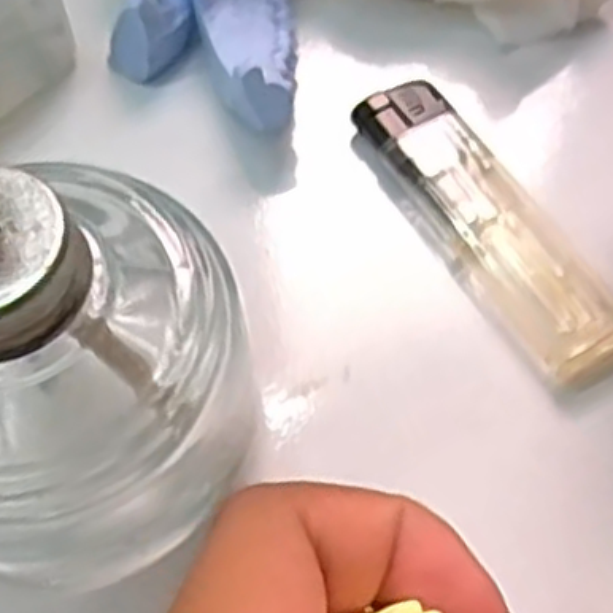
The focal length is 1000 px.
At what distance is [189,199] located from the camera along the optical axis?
0.24m

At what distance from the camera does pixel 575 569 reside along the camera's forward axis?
198mm

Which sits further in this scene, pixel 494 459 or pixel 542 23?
pixel 542 23

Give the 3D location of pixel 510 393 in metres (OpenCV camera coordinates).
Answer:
(0.044, 0.019, 0.215)

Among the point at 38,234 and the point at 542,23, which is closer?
the point at 38,234

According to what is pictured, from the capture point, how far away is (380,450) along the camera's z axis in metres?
0.21

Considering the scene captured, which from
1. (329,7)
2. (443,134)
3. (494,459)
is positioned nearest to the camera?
(494,459)

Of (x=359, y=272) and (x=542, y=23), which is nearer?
(x=359, y=272)

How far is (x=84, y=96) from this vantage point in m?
0.26

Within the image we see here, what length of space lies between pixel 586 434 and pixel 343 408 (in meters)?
0.05

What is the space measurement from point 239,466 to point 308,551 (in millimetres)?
72

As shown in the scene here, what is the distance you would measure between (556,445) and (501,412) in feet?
0.04

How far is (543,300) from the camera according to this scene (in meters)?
0.22

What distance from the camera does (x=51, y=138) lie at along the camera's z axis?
249mm

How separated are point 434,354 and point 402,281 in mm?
19

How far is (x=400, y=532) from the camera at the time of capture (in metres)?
0.14

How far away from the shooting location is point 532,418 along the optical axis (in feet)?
0.70

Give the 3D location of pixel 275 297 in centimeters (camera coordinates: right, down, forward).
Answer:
(-0.7, -0.2, 22.6)

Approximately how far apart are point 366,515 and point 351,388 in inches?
2.92

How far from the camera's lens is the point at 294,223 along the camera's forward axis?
23.5 cm

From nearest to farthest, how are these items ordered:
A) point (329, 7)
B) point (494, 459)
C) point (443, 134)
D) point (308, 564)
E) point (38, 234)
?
point (308, 564)
point (38, 234)
point (494, 459)
point (443, 134)
point (329, 7)

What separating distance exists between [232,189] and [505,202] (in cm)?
6.4

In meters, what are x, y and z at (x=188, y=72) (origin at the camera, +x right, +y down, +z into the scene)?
(-0.030, -0.060, 0.258)
